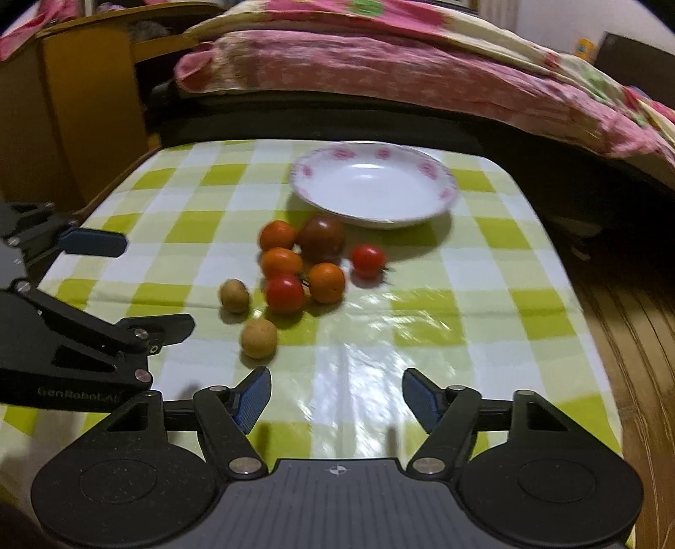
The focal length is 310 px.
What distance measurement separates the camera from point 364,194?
0.331 m

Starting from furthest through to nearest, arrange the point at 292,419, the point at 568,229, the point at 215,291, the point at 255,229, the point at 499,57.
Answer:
the point at 568,229 → the point at 499,57 → the point at 255,229 → the point at 215,291 → the point at 292,419

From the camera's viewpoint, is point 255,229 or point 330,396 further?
point 255,229

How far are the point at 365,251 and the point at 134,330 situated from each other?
179mm

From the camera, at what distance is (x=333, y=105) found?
401mm

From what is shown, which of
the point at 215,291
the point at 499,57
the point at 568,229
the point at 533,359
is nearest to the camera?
the point at 533,359

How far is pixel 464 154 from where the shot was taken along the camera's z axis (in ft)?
1.343

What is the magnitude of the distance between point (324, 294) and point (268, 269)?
50 mm

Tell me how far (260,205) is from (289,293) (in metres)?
0.151

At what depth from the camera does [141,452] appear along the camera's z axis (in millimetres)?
50

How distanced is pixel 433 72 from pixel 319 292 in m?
0.382

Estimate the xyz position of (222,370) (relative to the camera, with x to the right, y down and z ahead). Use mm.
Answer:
(-81, 50, 197)

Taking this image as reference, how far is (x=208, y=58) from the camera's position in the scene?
34.4 centimetres

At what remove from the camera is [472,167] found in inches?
15.39

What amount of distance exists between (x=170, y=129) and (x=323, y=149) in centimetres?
27.4

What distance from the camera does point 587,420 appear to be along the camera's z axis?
0.533 ft

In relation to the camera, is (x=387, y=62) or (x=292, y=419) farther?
(x=387, y=62)

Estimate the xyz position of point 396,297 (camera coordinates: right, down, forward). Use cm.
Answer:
(4.4, 0.1, 24.5)

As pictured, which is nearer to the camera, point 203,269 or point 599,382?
point 599,382

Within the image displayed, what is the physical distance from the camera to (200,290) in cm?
24.2

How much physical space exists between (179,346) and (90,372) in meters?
0.119

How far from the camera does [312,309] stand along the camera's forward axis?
236 mm

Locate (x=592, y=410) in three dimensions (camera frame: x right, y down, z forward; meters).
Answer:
(0.188, 0.086, 0.166)
